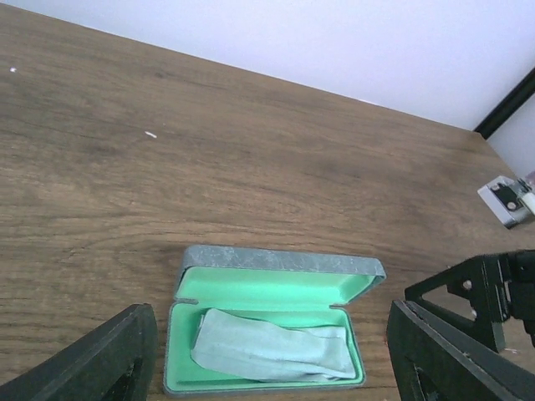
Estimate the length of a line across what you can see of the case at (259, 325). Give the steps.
Actual size ≈ 16.1 cm
Opposite edges: (169, 319), (354, 333)
Size in the image = sqrt((354 - 169)^2 + (333 - 319)^2) = 186 px
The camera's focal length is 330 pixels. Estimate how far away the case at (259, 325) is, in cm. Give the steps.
Distance = focal length * actual size / size in the image = 330 * 16.1 / 186 = 28.6 cm
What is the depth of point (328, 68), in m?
0.649
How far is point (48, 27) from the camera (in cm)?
47.8
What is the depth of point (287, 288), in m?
0.289
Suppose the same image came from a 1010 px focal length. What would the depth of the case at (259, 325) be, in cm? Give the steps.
Distance = focal length * actual size / size in the image = 1010 * 16.1 / 186 = 87.4 cm
